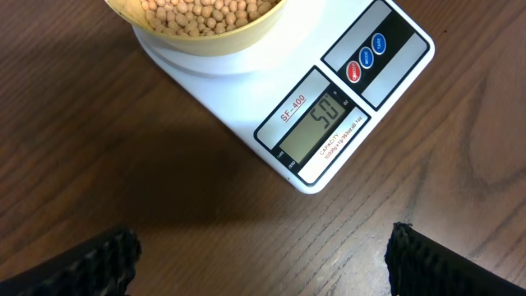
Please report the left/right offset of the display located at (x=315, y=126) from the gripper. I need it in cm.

3.4 centimetres right

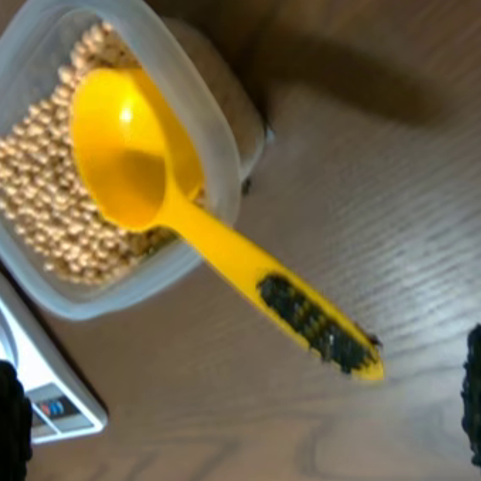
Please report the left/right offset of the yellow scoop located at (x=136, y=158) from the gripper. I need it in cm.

4.1 centimetres left

